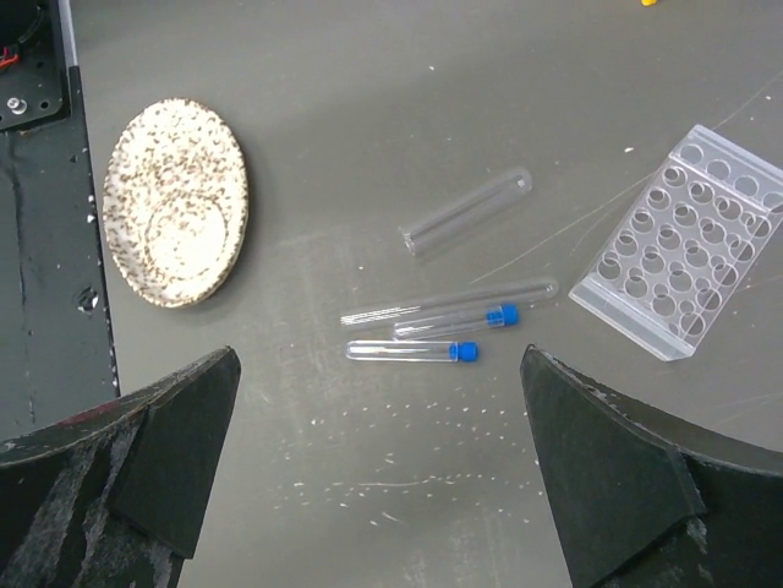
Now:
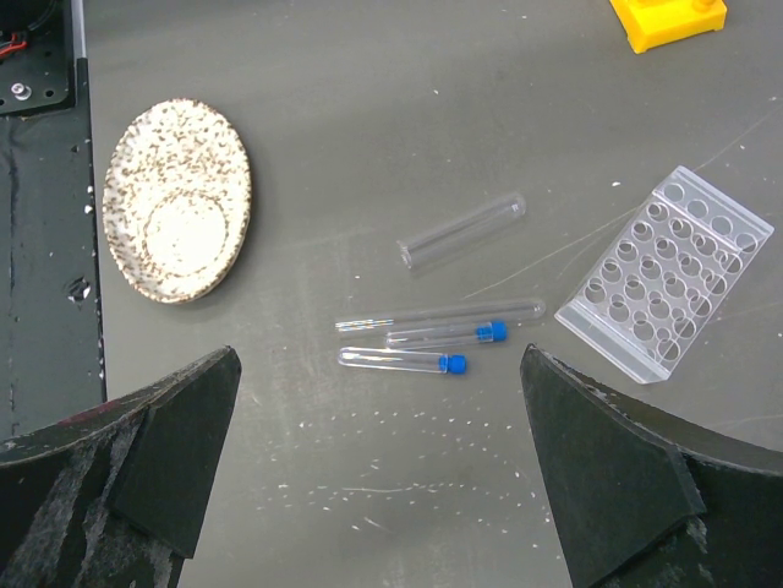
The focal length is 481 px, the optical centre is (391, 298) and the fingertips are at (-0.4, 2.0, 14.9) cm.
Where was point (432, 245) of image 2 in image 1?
[436, 229]
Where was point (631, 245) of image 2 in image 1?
[647, 215]
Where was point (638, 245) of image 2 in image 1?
[654, 214]
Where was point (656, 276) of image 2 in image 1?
[676, 245]
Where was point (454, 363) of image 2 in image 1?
[465, 350]
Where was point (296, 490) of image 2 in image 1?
[312, 488]
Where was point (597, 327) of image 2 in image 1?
[613, 305]
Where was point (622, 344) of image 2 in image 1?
[641, 321]
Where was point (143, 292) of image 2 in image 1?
[148, 298]
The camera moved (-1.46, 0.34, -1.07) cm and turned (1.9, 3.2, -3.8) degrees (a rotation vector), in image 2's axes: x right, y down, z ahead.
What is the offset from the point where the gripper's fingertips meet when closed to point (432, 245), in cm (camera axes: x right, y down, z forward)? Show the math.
In image 1: (436, 229)
Lens distortion: small
Without the rotation = (436, 229) rotated by (-1.9, -3.2, 3.8) degrees = (413, 248)
Disparity in x = 413 − 432 = -19 px
Pixels from centre = 413 − 391 = 22 px
Depth = (focal length × move right − pixels from centre × move ahead) / disparity = (481 × (-1.46) − 22 × (-1.07)) / (-19) = (-702.26 − (-23.54)) / (-19) = -678.72 / (-19) = 35.7 cm
Right of the camera = (x − centre x) × depth / focal length = (432 − 391) × 35.7 / 481 = 3.0 cm
Down from the camera = (y − centre y) × depth / focal length = (245 − 298) × 35.7 / 481 = -3.9 cm
Offset = (right, down, depth) − fingertips = (3.0, -3.9, 35.7) − (-0.4, 2.0, 14.9) = (3.4, -5.9, 20.8) cm
Would the fingertips close on that exact spot? no
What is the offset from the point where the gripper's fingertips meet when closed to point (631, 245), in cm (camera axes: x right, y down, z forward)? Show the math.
In image 1: (647, 215)
Lens distortion: small
Without the rotation = (647, 215) rotated by (-1.9, -3.2, 3.8) degrees = (617, 249)
Disparity in x = 617 − 631 = -14 px
Pixels from centre = 617 − 391 = 226 px
Depth = (focal length × move right − pixels from centre × move ahead) / disparity = (481 × (-1.46) − 226 × (-1.07)) / (-14) = (-702.26 − (-241.82)) / (-14) = -460.44 / (-14) = 32.9 cm
Right of the camera ≈ 16.6 cm
Down from the camera ≈ -3.6 cm
Offset = (right, down, depth) − fingertips = (16.6, -3.6, 32.9) − (-0.4, 2.0, 14.9) = (17.0, -5.6, 18.0) cm
Would the fingertips close on that exact spot? no
